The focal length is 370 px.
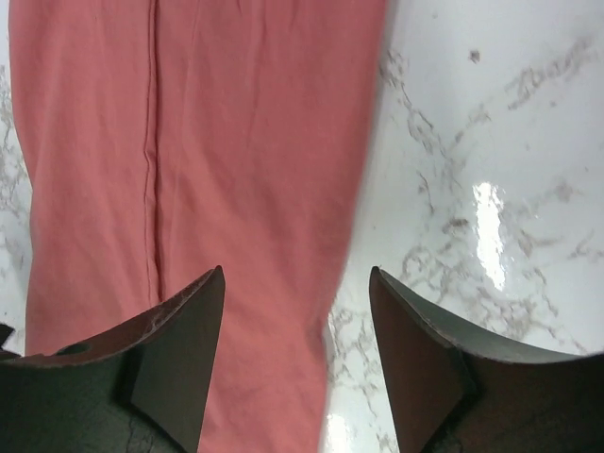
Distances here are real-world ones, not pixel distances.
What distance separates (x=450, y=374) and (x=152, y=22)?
247mm

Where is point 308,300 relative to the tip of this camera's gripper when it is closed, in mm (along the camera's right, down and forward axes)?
(7, 24, 78)

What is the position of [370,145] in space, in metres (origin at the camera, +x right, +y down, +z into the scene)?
(0.037, -0.044, 0.197)

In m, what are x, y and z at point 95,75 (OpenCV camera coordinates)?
(-0.138, -0.103, 0.246)

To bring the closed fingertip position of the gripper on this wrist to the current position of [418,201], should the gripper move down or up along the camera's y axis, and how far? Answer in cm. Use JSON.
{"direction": "up", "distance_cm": 3.4}

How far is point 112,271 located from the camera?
274mm

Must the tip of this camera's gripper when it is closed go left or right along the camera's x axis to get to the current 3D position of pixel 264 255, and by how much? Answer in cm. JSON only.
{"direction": "left", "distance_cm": 2.0}

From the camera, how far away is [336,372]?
0.231 meters

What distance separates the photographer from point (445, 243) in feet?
0.637

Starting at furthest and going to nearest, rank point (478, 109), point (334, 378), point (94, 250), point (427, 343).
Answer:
point (94, 250) > point (334, 378) > point (478, 109) > point (427, 343)

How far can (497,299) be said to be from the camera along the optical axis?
7.53 inches

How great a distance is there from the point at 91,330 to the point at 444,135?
0.296 metres

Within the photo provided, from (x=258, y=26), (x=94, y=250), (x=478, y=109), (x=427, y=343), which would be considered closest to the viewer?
(x=427, y=343)

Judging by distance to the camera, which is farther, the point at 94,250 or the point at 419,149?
the point at 94,250

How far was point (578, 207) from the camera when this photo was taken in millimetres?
171

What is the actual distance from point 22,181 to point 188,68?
17.7 centimetres

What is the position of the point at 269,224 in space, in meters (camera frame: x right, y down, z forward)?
(-0.019, -0.002, 0.225)

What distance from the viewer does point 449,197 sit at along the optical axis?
0.189 m

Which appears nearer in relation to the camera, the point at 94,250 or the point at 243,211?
the point at 243,211

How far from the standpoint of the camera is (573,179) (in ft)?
0.558

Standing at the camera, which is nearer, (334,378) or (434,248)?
(434,248)

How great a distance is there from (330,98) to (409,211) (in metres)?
0.074

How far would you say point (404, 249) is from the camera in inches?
7.95

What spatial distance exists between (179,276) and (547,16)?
0.248 metres

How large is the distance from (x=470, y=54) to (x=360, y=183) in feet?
0.265

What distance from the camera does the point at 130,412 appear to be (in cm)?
6.8

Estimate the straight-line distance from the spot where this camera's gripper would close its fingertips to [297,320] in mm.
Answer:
91
